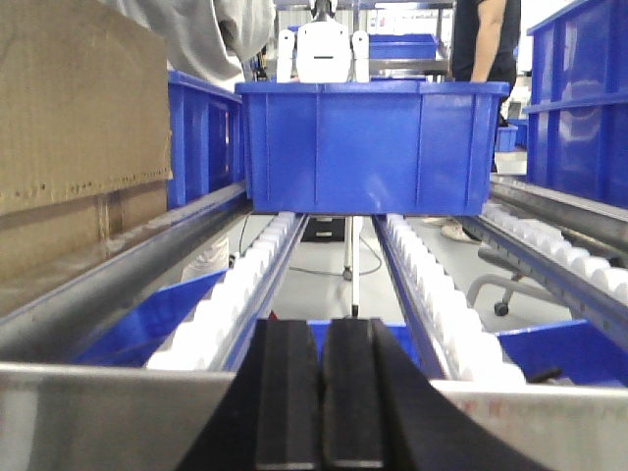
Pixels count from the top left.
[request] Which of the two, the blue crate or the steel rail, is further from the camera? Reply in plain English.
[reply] The blue crate, it's more distant.
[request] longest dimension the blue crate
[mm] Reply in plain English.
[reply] 342mm, roughly.
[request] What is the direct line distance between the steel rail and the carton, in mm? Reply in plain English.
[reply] It's about 256mm.
